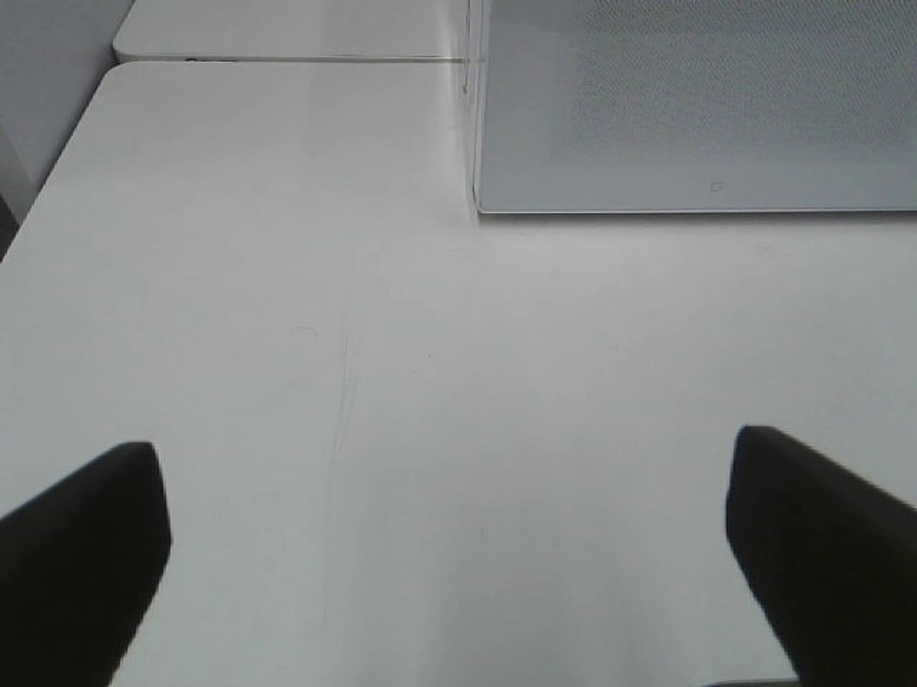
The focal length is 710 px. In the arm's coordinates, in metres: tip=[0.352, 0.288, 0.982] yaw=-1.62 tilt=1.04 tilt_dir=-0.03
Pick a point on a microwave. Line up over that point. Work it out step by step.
Microwave: at (612, 106)
Going straight down, the gripper lands: below the image
Offset right in the image ≈ 0.103 m
Offset up in the image ≈ 0.352 m
Image right, in the arm's axes = (cos(yaw), sin(yaw)) = (cos(-1.62), sin(-1.62)) = (-0.049, -0.999)
Image up, in the arm's axes = (-sin(yaw), cos(yaw)) = (0.999, -0.049)
Move = offset right × image right + offset up × image up = 0.103 × (-0.049, -0.999) + 0.352 × (0.999, -0.049) = (0.347, -0.120) m
Target = tip + move = (0.352, 0.288) + (0.347, -0.120) = (0.699, 0.168) m
Distance to move = √(0.347² + (-0.120)²) = 0.367 m
Lined up before moving (within 0.02 m)? 0.367 ≥ 0.02, so no
